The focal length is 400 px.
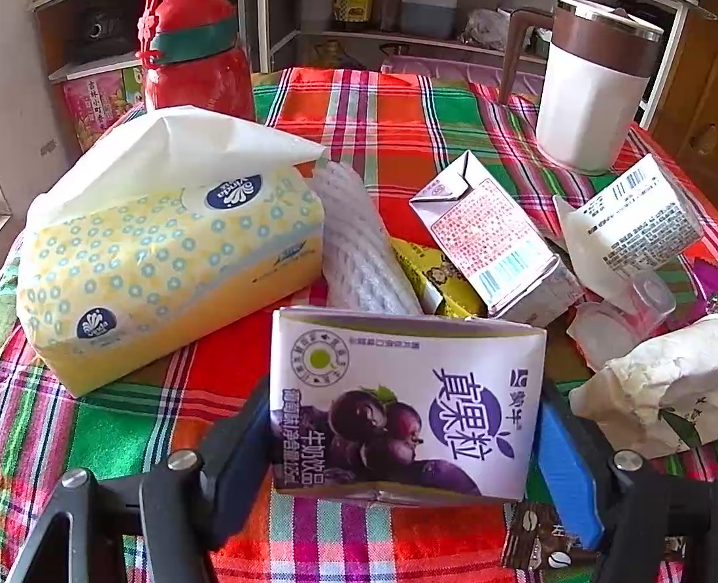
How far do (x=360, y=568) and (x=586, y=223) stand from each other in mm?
180

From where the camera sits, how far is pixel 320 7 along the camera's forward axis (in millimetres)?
926

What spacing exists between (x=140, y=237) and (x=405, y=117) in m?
0.25

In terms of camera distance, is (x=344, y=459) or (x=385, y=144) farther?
(x=385, y=144)

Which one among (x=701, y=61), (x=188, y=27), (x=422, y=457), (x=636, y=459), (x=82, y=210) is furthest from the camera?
(x=701, y=61)

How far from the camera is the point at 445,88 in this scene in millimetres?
346

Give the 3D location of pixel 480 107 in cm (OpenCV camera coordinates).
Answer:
(11.0, -17.1, 33.4)

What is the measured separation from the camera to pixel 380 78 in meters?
0.35

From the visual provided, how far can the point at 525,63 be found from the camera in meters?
1.00

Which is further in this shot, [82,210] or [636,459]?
[82,210]

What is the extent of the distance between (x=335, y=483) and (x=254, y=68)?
972 millimetres

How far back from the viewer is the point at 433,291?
14.9 centimetres

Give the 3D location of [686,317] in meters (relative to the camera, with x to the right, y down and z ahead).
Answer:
(0.190, 0.018, 0.178)

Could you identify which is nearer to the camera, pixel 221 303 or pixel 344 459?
pixel 344 459

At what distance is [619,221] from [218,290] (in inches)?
6.96

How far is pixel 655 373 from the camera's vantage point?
0.11m

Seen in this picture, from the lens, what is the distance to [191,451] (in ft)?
0.26

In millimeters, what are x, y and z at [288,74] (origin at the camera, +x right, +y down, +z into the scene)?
(-74, -210, 349)

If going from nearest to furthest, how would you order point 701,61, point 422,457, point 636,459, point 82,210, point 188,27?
point 636,459, point 422,457, point 82,210, point 188,27, point 701,61

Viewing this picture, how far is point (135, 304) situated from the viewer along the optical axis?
5.11 inches

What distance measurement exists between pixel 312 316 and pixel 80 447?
12.9cm

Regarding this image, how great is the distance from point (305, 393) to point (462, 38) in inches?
46.96

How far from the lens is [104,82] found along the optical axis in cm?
87.6
